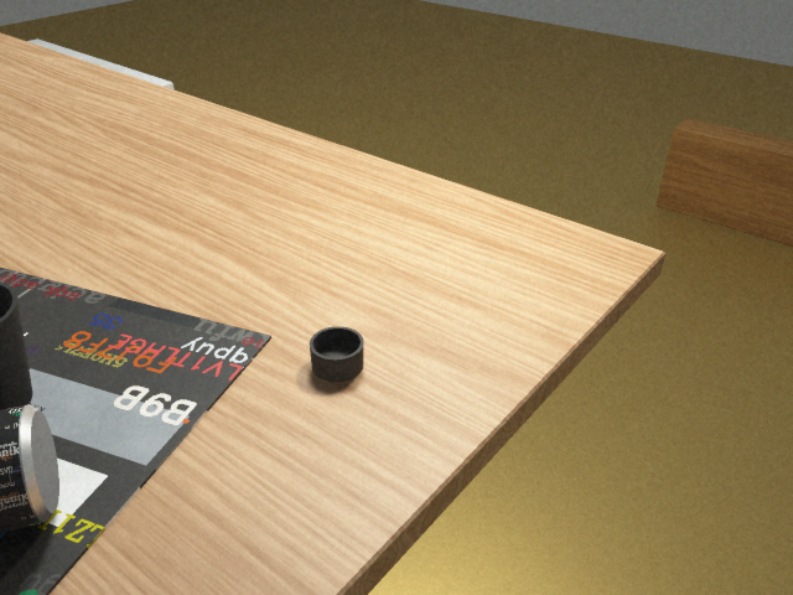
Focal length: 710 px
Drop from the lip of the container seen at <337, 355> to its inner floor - 16 mm
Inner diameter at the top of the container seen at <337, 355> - 34 mm
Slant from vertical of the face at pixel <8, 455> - 55°
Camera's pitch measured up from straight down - 56°
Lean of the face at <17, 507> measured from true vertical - 3°
